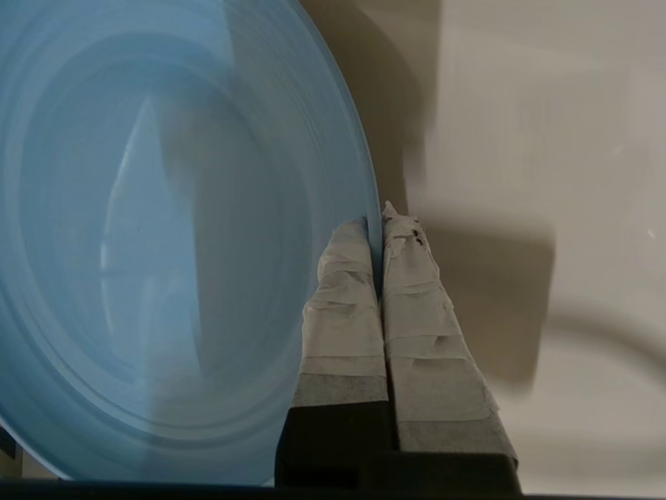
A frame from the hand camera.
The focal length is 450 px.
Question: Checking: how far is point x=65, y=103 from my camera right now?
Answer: about 0.193 m

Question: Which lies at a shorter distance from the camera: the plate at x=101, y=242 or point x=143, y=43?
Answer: point x=143, y=43

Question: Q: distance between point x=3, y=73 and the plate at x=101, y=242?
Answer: about 0.078 m

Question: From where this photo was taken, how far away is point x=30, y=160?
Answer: about 0.201 m

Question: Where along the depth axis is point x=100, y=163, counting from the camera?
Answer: about 0.200 m

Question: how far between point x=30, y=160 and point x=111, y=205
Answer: about 0.040 m

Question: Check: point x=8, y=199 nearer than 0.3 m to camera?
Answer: yes

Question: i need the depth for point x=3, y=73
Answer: about 0.182 m

